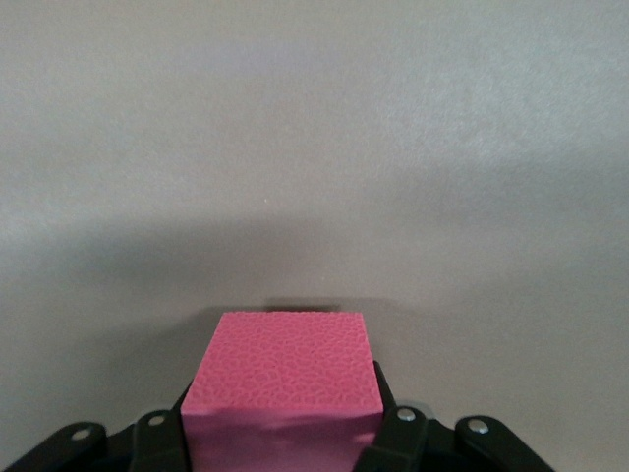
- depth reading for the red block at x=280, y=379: 12.3 cm
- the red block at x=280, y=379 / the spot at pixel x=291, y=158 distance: 10.3 cm
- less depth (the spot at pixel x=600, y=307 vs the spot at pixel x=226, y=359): the spot at pixel x=226, y=359
